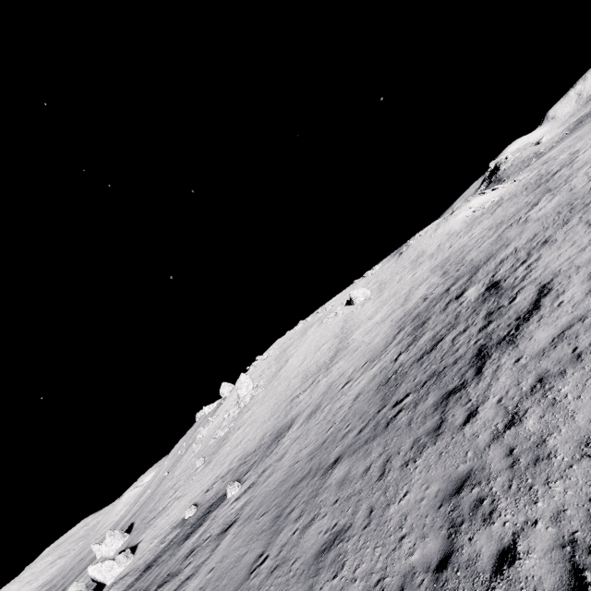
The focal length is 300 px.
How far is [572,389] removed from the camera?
663 cm

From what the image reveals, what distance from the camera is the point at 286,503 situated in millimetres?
12898

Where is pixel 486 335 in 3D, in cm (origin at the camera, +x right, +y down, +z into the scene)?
(778, 164, 1205)

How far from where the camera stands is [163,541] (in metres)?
23.7

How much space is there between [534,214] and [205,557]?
31569 millimetres

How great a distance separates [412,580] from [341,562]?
2.45 metres

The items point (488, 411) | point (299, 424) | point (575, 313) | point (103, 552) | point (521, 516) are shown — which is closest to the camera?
point (521, 516)

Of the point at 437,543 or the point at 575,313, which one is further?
the point at 575,313

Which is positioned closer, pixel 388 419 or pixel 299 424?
pixel 388 419

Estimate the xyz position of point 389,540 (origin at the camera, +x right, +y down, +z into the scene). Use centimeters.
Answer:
(219, 572, 690)

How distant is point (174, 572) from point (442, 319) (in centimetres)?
2097

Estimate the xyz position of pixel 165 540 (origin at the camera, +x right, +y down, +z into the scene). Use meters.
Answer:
(-10.32, 19.50, 23.50)

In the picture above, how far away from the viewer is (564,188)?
23.3 metres

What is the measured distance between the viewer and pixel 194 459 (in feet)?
136

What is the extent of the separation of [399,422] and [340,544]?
186 inches

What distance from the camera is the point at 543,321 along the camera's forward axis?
980 centimetres

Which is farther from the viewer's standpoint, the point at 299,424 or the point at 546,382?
the point at 299,424

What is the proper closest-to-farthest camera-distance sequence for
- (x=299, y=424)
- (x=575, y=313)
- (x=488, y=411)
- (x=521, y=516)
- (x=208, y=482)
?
1. (x=521, y=516)
2. (x=488, y=411)
3. (x=575, y=313)
4. (x=299, y=424)
5. (x=208, y=482)

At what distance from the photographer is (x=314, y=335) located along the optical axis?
1891 inches

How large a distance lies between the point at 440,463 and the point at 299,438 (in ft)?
45.0

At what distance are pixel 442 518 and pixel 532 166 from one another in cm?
7031

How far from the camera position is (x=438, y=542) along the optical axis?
5926 mm

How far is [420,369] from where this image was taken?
14203 mm
